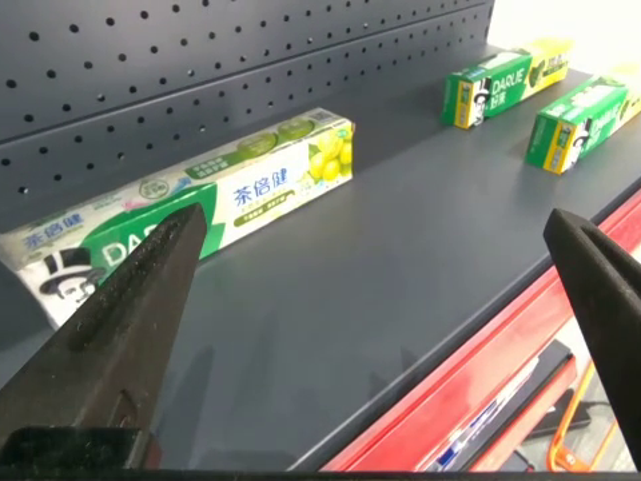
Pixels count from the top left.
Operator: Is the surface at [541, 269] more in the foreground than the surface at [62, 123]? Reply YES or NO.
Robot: YES.
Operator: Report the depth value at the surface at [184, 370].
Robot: 0.231 metres.
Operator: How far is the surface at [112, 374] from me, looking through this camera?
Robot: 0.077 metres.
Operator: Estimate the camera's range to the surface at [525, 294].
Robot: 0.259 metres.
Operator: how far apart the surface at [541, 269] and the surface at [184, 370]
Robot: 0.228 metres.
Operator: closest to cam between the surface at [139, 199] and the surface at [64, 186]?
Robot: The surface at [139, 199].
